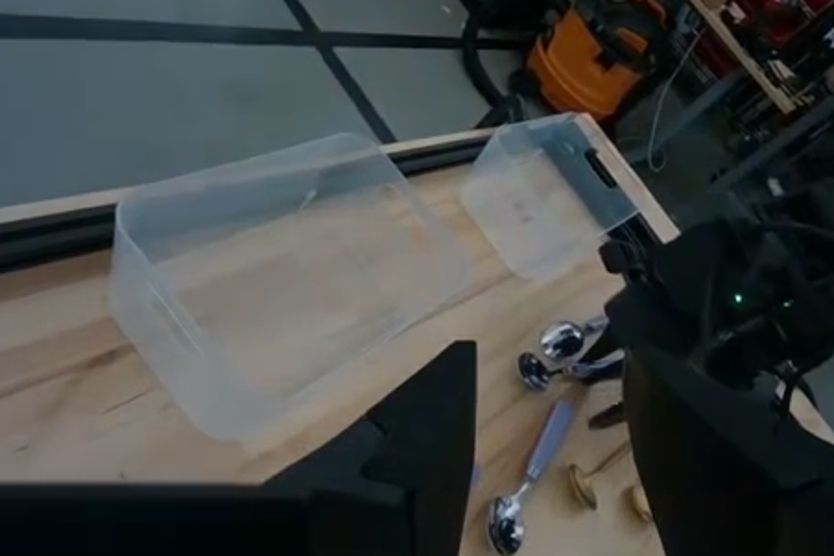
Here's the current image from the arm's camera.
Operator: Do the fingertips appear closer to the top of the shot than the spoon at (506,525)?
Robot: yes
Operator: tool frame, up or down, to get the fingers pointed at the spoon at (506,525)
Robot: down
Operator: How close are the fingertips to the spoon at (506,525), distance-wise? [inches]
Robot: 13.4 inches
